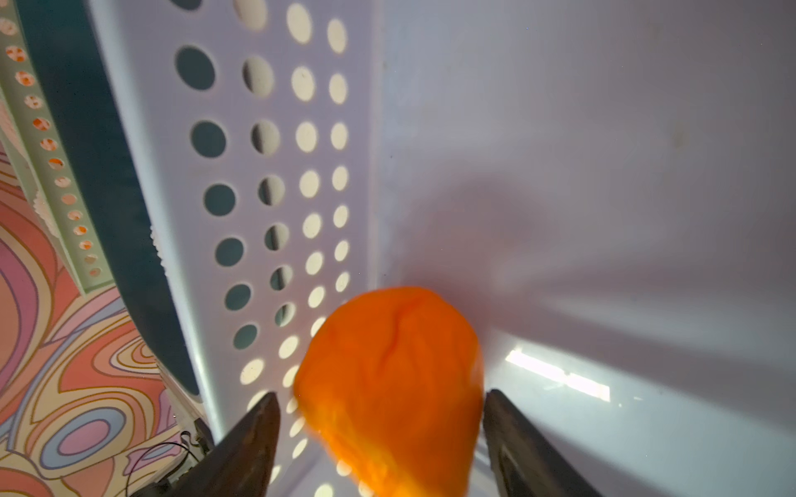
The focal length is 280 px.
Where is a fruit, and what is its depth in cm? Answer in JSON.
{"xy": [388, 387], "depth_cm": 7.7}
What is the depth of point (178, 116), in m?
0.068
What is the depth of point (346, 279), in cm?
13.1
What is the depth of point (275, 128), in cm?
8.7
